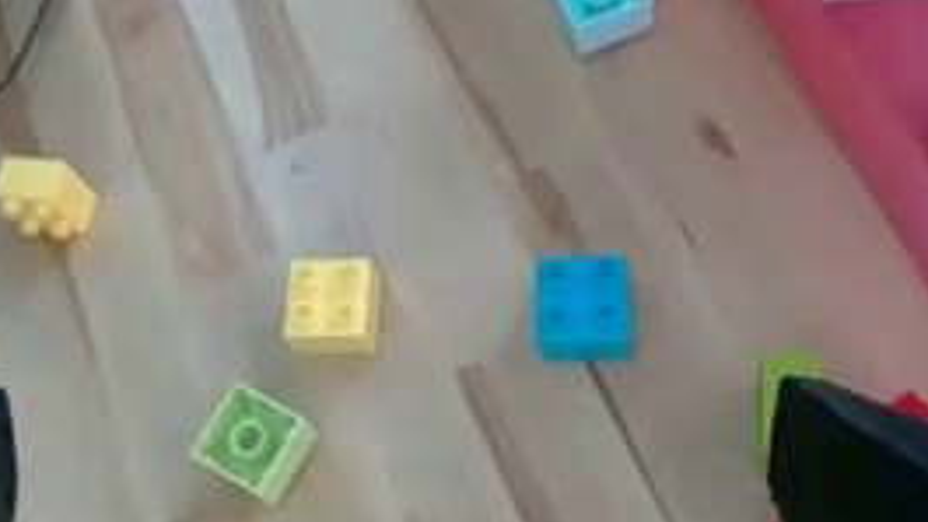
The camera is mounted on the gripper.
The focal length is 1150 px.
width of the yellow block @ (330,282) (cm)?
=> 3.4 centimetres
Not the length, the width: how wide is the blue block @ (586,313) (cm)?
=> 3.2 centimetres
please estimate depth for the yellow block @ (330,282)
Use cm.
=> 43.2 centimetres
